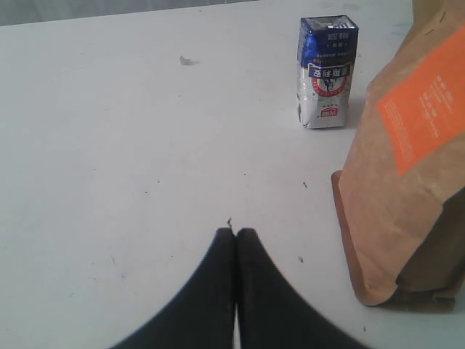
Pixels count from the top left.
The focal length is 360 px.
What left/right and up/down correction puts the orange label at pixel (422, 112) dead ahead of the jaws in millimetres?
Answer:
right by 99, up by 28
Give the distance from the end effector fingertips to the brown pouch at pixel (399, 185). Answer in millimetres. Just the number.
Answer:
115
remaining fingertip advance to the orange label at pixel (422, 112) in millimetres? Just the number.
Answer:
86
